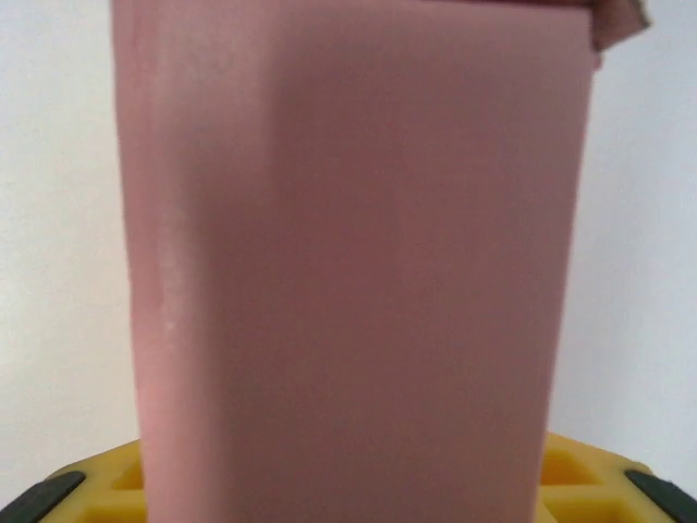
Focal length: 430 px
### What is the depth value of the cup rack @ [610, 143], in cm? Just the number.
cup rack not found

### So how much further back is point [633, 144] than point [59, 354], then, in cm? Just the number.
7.4

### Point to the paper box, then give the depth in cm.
[349, 251], 4.6 cm

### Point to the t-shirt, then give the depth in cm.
t-shirt not found

